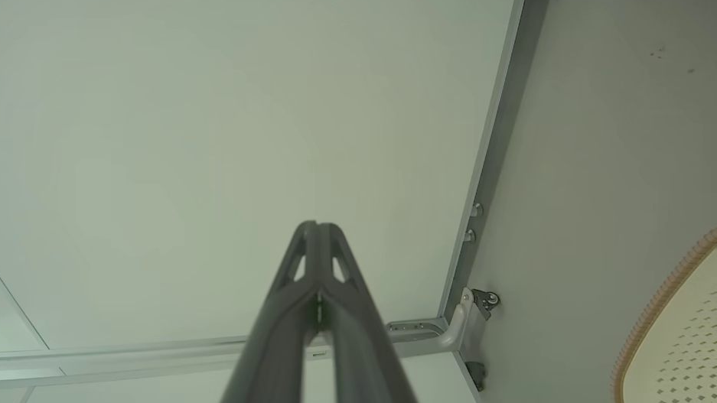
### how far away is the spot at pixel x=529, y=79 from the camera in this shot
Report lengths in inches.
31.4 in

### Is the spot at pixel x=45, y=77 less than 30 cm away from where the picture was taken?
Nope

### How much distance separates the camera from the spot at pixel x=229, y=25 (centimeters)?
62.8 cm

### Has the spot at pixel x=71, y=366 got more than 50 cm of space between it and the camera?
Yep

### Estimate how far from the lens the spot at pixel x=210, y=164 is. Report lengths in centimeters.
75.8 cm

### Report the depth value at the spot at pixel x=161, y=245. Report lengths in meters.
0.843 m

